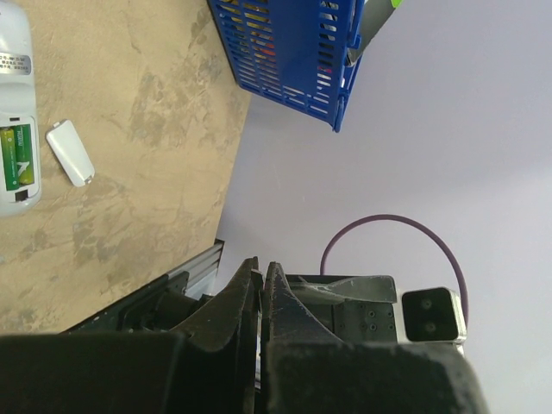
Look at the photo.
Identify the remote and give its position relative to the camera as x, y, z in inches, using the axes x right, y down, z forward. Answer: [-6.7, -3.3, 8.4]
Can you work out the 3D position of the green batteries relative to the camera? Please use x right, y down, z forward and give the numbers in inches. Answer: [-7.2, -1.5, 9.1]
